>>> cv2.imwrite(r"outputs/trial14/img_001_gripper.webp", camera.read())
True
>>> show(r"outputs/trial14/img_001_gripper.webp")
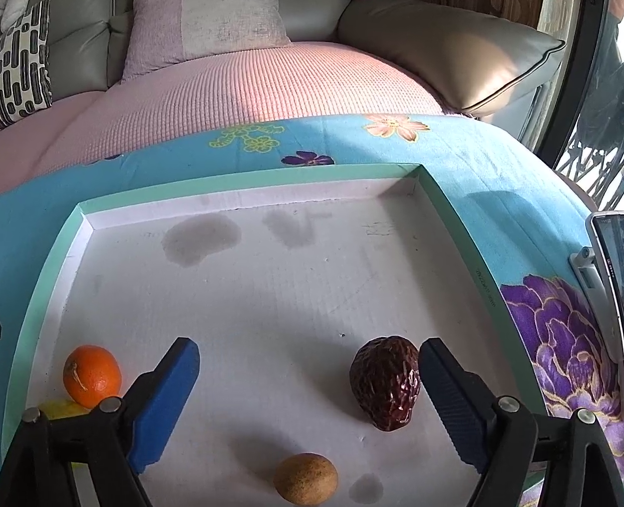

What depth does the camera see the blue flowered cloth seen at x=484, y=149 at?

31.3cm

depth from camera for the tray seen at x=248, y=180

22.2cm

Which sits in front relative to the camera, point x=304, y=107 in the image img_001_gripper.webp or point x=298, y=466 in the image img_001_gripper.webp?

point x=298, y=466 in the image img_001_gripper.webp

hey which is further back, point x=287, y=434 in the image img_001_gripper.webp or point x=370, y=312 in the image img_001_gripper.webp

point x=370, y=312 in the image img_001_gripper.webp

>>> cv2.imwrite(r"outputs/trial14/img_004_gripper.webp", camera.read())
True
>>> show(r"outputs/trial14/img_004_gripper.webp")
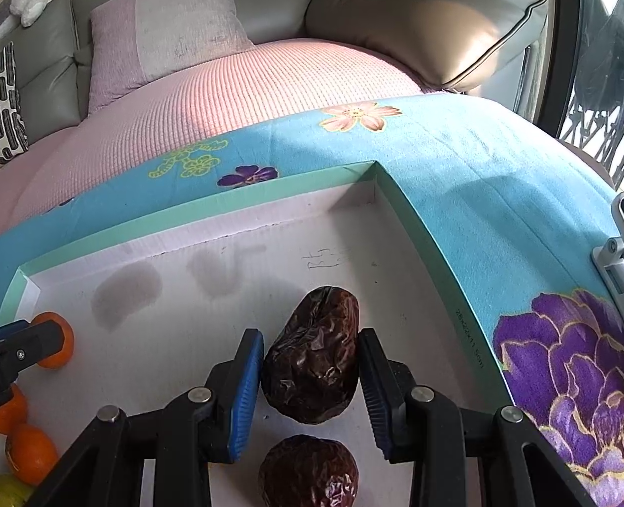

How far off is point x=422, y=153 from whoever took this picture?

22.9cm

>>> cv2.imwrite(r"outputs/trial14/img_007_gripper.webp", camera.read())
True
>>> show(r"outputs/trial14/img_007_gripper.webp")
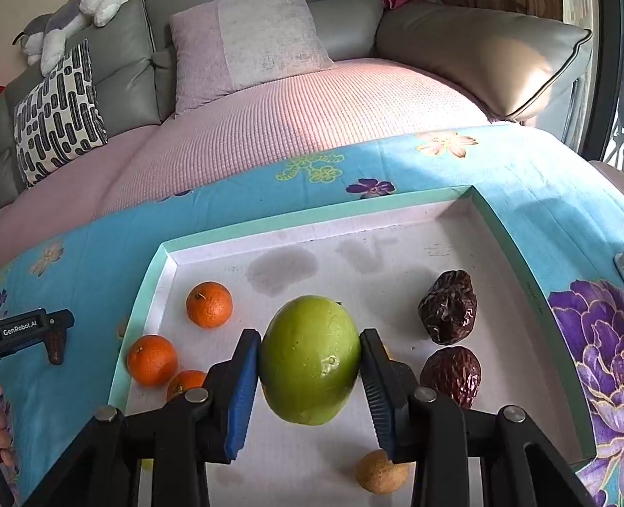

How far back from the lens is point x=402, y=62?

65.7cm

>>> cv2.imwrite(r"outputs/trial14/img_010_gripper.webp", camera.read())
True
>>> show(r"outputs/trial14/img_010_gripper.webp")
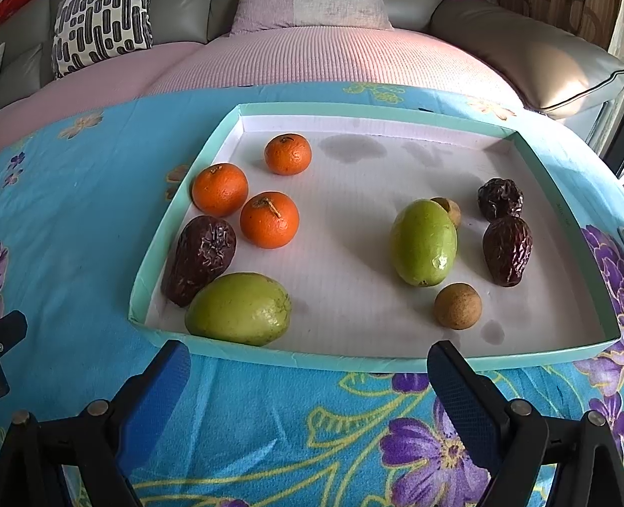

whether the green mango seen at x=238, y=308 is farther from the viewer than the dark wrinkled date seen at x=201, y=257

no

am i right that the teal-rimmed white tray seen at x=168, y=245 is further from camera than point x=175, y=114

no

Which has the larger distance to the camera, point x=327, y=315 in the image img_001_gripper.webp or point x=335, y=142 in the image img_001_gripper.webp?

point x=335, y=142 in the image img_001_gripper.webp

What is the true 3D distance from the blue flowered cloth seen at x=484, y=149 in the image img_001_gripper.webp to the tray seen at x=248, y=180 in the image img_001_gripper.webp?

27.9cm

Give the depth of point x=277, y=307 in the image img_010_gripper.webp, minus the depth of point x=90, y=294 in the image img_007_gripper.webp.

-14.8cm

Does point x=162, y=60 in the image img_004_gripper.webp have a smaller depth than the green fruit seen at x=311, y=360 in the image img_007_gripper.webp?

no

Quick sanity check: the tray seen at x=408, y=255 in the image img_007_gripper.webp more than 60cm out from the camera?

no

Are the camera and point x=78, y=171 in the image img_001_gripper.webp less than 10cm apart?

no

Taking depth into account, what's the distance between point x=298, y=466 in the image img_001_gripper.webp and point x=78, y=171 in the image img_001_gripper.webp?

38.8cm

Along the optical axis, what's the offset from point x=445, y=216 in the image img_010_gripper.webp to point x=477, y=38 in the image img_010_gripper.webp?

38.3cm

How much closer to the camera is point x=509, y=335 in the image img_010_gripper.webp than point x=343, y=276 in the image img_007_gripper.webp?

8.3cm

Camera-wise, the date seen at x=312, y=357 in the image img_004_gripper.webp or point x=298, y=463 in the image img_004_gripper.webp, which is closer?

point x=298, y=463 in the image img_004_gripper.webp

